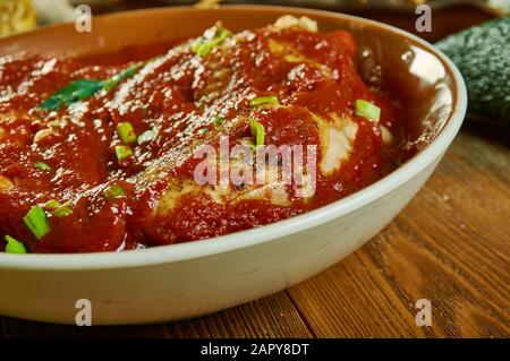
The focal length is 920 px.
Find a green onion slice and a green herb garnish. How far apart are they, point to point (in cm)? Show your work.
Green onion slice: at (211, 43), depth ≈ 40.3 cm
Green herb garnish: at (85, 89), depth ≈ 41.1 cm
Offset across the image ≈ 6.0 cm
Depth offset = 41.1 − 40.3 = 0.8 cm
Total distance = √(offset across the image² + depth offset²) = √(6.0² + 0.8²) = 6.1 cm
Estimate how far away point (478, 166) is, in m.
0.421
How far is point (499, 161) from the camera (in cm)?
42.4
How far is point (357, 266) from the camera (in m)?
0.360
